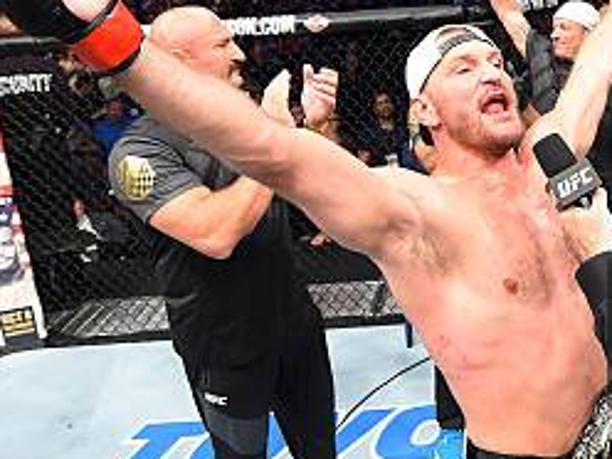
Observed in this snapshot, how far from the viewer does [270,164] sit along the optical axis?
1420mm

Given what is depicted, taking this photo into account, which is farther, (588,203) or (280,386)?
(280,386)

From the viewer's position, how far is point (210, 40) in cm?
235

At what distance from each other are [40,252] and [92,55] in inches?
156

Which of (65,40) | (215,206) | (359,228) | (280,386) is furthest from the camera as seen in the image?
(280,386)

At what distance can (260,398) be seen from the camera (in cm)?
261

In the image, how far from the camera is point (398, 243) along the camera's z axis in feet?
5.31

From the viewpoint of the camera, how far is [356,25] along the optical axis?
372 centimetres

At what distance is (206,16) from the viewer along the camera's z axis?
236 centimetres

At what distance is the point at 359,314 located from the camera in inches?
186

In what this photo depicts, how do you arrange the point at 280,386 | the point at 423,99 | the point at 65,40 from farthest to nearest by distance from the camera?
the point at 280,386
the point at 423,99
the point at 65,40

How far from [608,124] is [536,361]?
2.16 meters

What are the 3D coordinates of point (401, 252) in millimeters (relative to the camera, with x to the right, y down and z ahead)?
(192, 47, 1632)

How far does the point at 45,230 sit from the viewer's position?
16.4 feet

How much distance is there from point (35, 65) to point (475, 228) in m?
3.47

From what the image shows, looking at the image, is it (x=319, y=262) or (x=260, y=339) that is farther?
(x=319, y=262)

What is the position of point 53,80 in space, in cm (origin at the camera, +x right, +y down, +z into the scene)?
(-130, -80, 460)

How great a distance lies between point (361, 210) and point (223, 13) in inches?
495

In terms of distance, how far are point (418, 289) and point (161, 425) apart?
8.00 ft

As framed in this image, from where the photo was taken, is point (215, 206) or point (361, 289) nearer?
point (215, 206)

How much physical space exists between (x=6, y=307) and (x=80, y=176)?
0.95 m

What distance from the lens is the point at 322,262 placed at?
546 centimetres

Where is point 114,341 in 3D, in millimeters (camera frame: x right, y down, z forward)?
(-988, 589, 4727)
